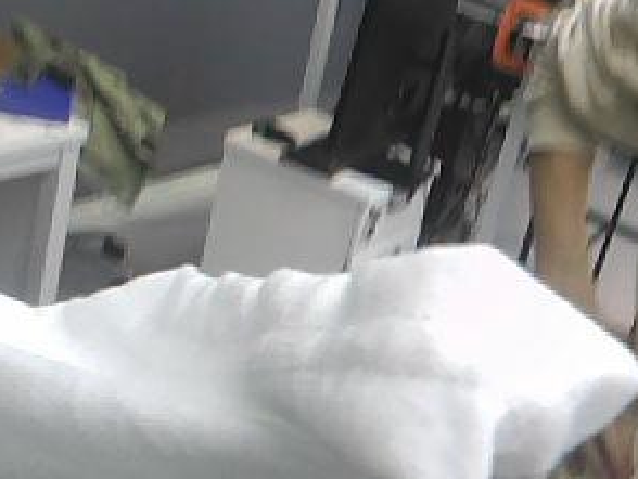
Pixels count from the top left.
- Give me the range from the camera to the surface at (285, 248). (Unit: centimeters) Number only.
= 236.9
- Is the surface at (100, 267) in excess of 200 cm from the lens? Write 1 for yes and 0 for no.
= 1
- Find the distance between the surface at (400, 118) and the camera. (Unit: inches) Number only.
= 93.0
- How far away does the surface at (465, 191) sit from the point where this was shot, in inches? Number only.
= 112.2
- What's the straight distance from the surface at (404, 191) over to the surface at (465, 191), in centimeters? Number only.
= 54.9
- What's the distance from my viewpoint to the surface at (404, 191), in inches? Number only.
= 92.1
